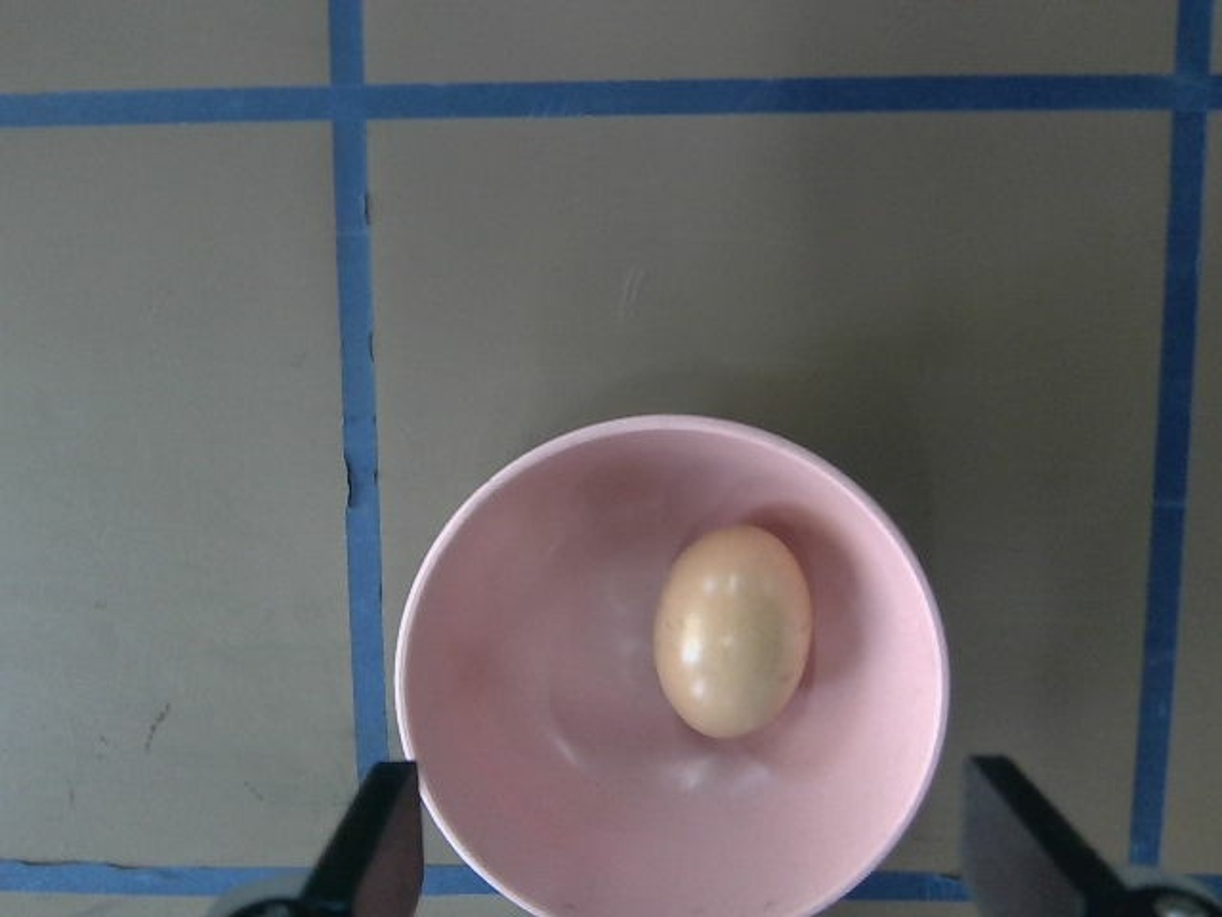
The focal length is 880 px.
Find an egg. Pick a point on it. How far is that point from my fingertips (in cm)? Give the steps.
Where the fingertips would meet: pixel (684, 778), depth ≈ 16.0 cm
Egg: pixel (736, 619), depth ≈ 22.9 cm
Forward = object depth − fingertip depth = 22.9 − 16.0 = 6.9 cm
Right of the fingertips ≈ 1.8 cm
Down from the fingertips ≈ -1.6 cm
Total distance = √(forward² + right² + down²) = √(6.9² + 1.8² + (-1.6)²) = 7.3 cm
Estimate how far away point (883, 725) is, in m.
0.231
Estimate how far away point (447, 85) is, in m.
0.251
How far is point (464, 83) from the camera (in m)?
0.250
